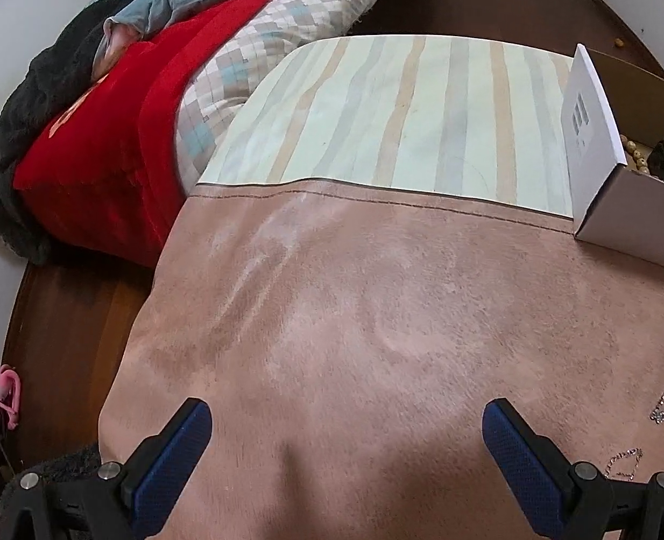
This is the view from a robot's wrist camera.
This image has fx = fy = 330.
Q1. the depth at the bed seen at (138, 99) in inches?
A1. 11

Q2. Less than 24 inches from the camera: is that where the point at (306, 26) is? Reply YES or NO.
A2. YES

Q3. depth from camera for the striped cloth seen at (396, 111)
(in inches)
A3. 9

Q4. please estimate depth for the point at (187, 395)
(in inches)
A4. 7

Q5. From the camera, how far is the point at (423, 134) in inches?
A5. 8

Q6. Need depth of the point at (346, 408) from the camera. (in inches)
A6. 6

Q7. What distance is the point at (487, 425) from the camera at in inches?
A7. 4

